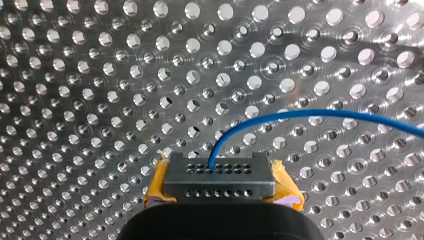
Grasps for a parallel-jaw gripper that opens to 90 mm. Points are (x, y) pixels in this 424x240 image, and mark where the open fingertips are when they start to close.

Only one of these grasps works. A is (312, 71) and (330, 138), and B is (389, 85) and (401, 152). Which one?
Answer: A

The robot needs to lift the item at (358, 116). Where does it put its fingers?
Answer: [[314, 127], [329, 79]]

